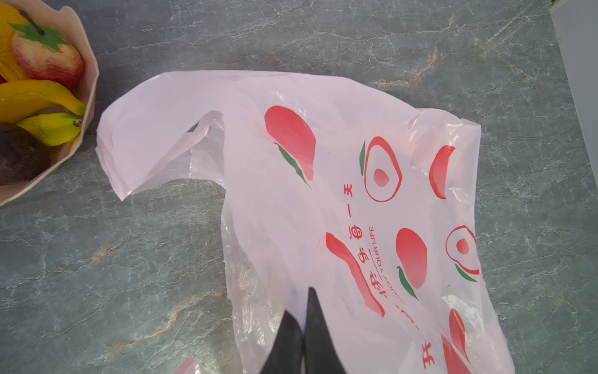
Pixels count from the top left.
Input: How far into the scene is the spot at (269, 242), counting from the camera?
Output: 3.6 inches
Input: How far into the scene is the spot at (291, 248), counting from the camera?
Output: 3.6 inches
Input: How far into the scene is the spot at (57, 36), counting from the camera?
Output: 8.9 inches
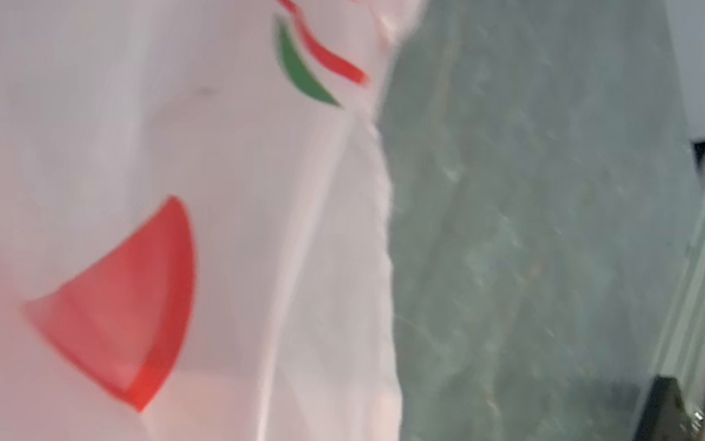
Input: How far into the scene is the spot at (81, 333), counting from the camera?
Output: 4.2 inches
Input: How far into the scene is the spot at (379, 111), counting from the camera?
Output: 7.8 inches
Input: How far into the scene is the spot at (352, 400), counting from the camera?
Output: 6.5 inches
